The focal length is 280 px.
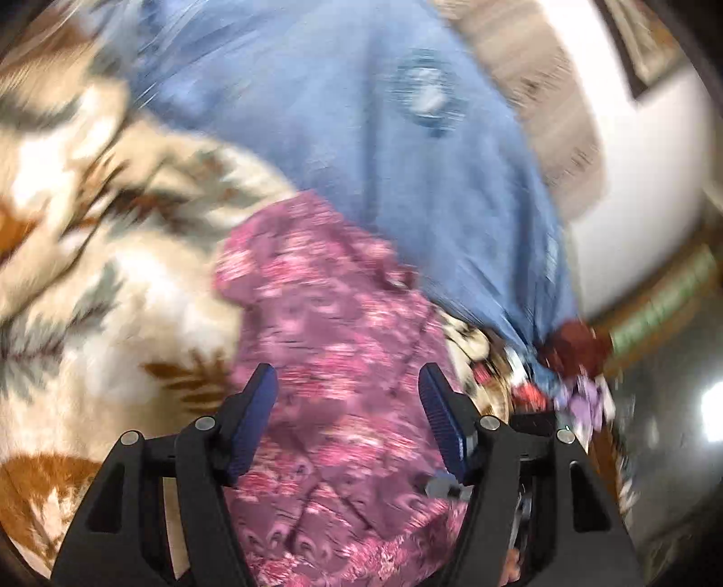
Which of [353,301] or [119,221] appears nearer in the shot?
[119,221]

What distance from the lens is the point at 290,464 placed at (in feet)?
0.600

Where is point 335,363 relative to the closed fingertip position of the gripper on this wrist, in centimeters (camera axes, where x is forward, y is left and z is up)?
(14.1, 1.3, -3.1)

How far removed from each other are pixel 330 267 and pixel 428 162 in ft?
0.839

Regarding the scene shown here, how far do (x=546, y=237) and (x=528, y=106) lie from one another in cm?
33.4

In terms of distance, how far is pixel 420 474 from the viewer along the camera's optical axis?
238mm

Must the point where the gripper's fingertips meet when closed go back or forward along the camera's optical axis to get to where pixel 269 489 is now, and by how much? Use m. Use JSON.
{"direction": "forward", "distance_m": 0.030}

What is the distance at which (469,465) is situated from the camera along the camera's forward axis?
6.4cm

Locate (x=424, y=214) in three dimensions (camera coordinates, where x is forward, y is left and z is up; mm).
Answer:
(466, -133, 146)

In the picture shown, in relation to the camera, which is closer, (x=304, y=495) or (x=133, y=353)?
(x=133, y=353)

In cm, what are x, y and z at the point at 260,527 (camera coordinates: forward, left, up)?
(13.8, 6.1, -16.1)

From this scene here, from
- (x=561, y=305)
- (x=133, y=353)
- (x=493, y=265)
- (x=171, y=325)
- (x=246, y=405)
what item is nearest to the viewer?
(x=246, y=405)

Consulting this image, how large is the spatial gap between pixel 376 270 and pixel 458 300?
0.268 meters

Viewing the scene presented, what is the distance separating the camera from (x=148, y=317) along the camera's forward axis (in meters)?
0.155

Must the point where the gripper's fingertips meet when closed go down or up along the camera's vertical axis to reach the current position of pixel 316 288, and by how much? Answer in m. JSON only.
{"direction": "up", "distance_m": 0.044}

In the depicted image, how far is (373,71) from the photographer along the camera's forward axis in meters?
0.310

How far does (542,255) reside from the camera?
0.596 meters

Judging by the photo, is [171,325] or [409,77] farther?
[409,77]

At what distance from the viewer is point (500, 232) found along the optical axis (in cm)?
54.5

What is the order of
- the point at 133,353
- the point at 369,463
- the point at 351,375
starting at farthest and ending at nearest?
1. the point at 351,375
2. the point at 369,463
3. the point at 133,353

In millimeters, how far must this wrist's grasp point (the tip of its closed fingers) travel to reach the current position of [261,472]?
113

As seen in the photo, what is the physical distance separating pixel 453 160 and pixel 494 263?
27.3 cm

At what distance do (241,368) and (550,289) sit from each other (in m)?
0.865

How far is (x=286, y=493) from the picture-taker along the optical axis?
0.168 m

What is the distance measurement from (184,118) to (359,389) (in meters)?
0.397

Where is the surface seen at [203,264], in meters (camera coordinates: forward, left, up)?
(0.210, 0.121, 0.027)

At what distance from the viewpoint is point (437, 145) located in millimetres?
403
